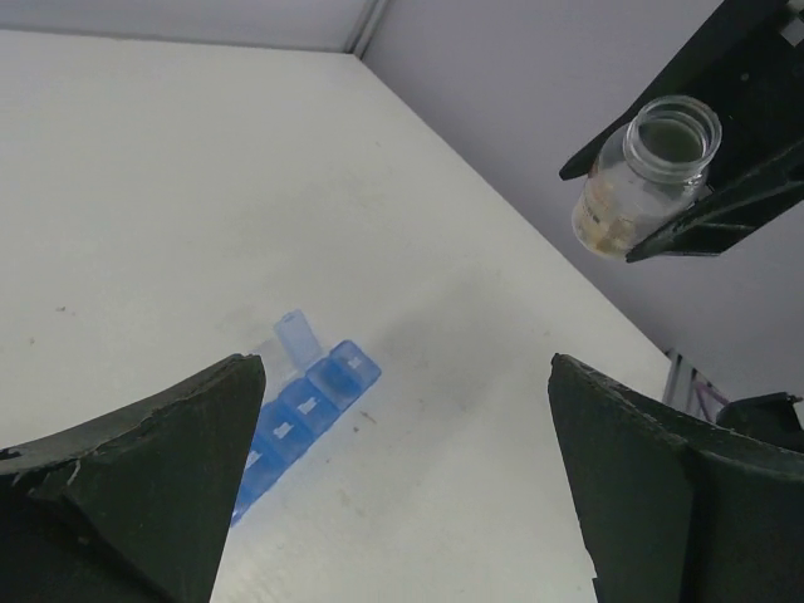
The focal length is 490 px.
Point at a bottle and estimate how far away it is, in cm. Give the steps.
Location: (646, 179)
Endpoints: (575, 235), (714, 114)
Apparent span = sqrt((714 - 575)**2 + (235 - 114)**2) = 184 px
Physical span ~ 8.8 cm
Distance = focal length * physical span / apparent span = 490 * 8.8 / 184 = 23.4 cm
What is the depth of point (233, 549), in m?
0.273
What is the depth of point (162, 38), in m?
0.584
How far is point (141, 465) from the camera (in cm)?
8.4
